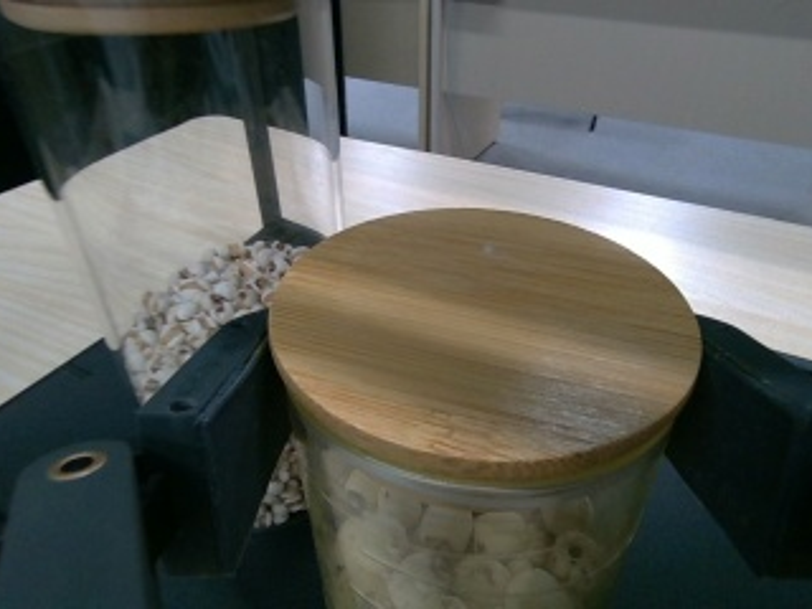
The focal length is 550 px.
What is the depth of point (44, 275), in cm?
32.0
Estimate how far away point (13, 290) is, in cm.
30.7
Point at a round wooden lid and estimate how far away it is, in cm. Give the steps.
Pixel: (485, 341)
Edge pixels: (272, 348), (699, 348)
Span in pixels = 699 - 272 = 427 px
Physical span ≈ 6.2 cm
Depth = focal length · physical span / span in pixels = 550 · 6.2 / 427 = 8.0 cm
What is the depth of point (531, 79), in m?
1.773
